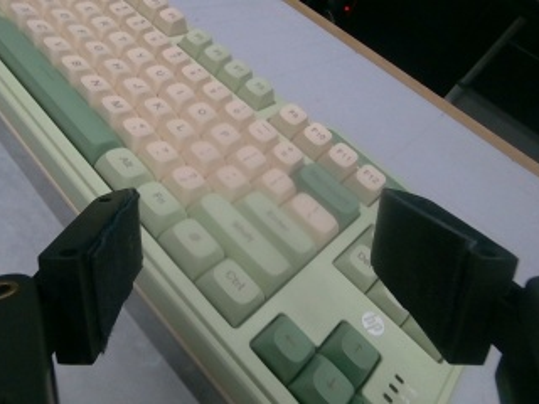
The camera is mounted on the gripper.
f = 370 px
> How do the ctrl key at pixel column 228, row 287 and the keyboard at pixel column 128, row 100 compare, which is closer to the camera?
the ctrl key
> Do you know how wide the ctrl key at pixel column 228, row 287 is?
around 21mm
